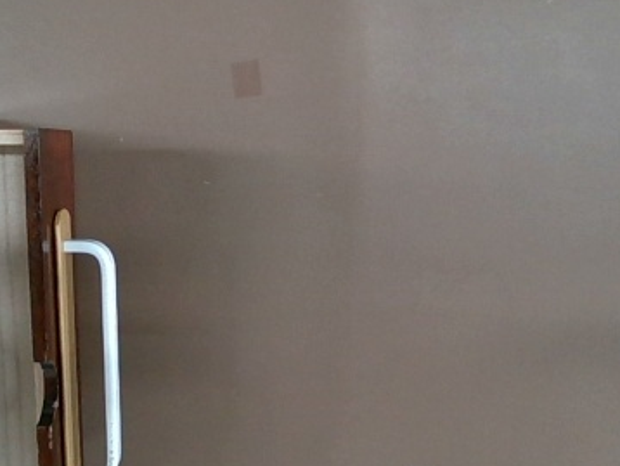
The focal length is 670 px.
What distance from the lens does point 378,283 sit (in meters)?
0.598

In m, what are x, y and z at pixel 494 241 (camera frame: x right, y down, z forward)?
(0.159, 0.008, 0.599)

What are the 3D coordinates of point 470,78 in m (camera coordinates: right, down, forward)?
(0.133, -0.129, 0.576)

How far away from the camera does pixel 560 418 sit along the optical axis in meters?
0.629

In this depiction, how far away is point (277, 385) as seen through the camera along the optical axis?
0.606 m

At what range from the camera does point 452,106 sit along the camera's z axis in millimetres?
578

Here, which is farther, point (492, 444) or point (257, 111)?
point (492, 444)

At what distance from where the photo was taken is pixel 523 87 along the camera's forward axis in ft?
1.904

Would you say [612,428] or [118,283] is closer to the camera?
[118,283]

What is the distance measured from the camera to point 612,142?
0.593 metres

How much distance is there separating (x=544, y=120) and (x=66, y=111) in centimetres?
40.5

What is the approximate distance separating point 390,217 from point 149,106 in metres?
0.227

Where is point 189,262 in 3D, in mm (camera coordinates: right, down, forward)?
(-106, 26, 583)

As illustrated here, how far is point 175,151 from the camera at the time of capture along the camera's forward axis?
1.861ft

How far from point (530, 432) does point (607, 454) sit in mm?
75

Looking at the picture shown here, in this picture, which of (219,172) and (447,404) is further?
(447,404)

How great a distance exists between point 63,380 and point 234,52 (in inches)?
11.69

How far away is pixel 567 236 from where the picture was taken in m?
0.603

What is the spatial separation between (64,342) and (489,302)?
366mm

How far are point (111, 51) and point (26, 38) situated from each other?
0.236 ft

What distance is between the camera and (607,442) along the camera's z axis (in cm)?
63.6
